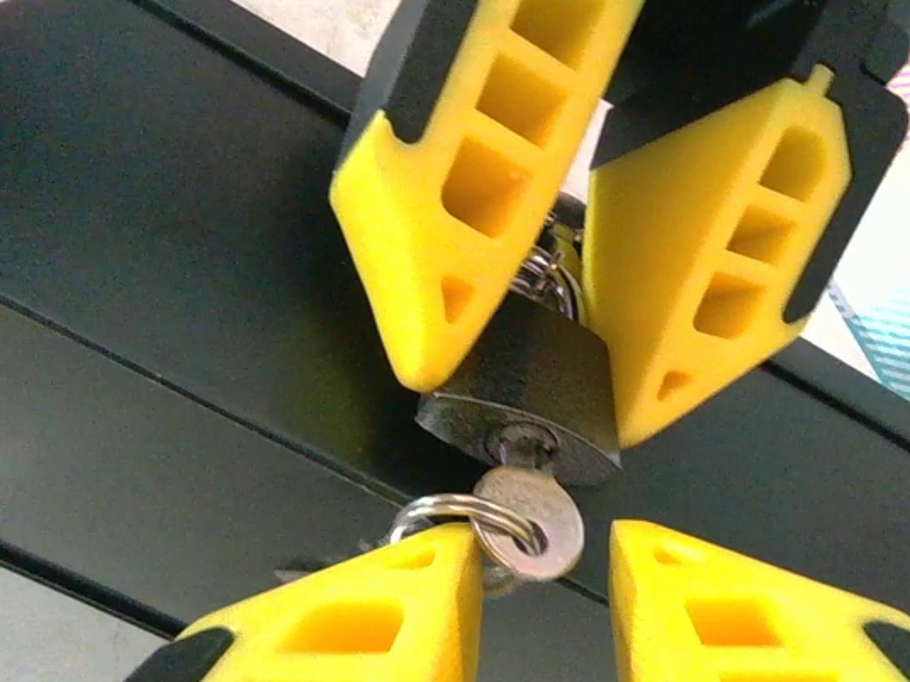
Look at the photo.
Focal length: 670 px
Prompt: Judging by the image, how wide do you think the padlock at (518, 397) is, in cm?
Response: 2.6 centimeters.

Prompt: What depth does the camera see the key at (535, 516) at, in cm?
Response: 9.3 centimeters.

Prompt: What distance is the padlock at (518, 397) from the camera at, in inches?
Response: 3.8 inches.

